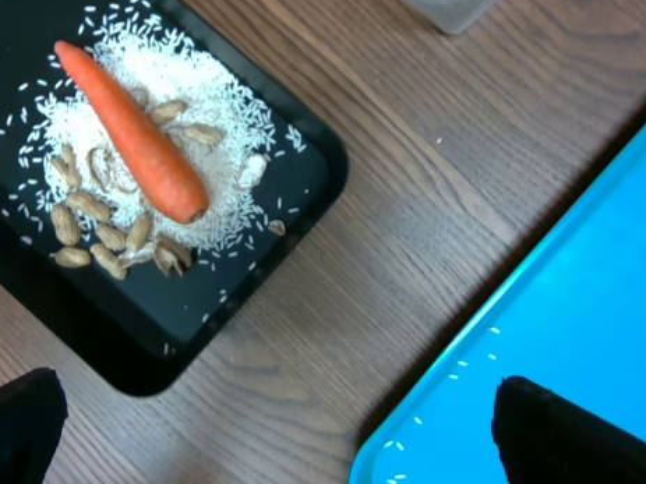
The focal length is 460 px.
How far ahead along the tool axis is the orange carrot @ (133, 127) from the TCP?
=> 173 mm
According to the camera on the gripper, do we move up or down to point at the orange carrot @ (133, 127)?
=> Up
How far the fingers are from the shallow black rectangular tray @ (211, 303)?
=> 190 mm
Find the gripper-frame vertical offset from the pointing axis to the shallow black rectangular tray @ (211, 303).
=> 90 mm down
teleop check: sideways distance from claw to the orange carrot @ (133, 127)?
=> 79 mm left
